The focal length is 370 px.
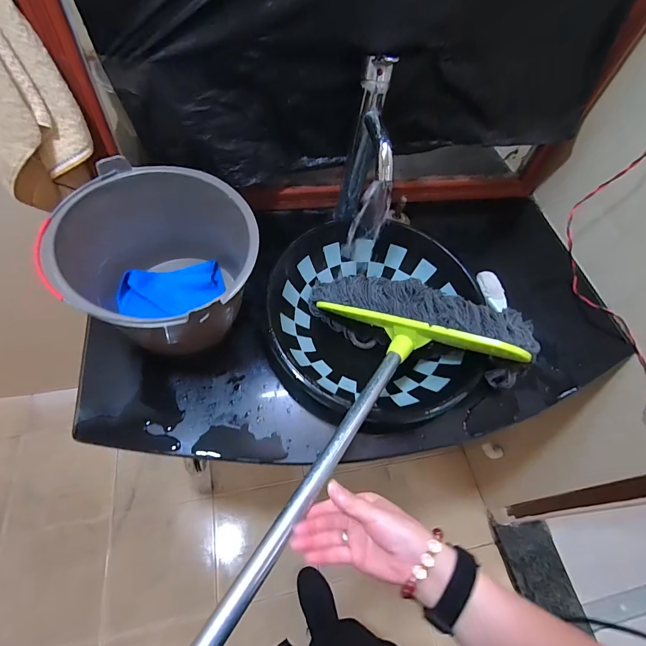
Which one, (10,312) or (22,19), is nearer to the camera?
(22,19)

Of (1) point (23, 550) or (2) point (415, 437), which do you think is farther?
(1) point (23, 550)

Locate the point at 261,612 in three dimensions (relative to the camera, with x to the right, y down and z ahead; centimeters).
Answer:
(-17.6, 83.3, 106.7)

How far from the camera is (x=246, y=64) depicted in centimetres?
54.4

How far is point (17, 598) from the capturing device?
3.366ft

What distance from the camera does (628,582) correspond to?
3.618 ft

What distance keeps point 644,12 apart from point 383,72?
0.433 meters

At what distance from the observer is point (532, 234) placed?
87.1 cm

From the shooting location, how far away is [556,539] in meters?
1.199

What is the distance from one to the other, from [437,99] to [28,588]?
5.198ft

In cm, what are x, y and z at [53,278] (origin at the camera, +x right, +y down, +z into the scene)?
(-33.4, -5.5, 46.0)

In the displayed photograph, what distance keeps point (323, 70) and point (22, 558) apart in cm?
146.9

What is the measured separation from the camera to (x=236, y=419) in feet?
1.877

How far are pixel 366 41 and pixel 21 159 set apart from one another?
0.549 metres

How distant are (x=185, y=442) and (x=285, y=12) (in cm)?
62.7

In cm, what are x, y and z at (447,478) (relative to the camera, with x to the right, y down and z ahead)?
(43.4, 54.3, 130.0)

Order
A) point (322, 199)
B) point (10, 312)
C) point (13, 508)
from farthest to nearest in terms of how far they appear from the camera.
1. point (10, 312)
2. point (13, 508)
3. point (322, 199)

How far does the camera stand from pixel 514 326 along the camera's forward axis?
1.823 feet

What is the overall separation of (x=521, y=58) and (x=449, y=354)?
523 millimetres

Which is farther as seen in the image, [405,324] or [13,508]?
[13,508]

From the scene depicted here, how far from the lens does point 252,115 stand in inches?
23.58

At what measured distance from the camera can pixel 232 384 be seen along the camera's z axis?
1.970ft

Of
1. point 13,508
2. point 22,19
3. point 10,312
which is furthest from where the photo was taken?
point 10,312
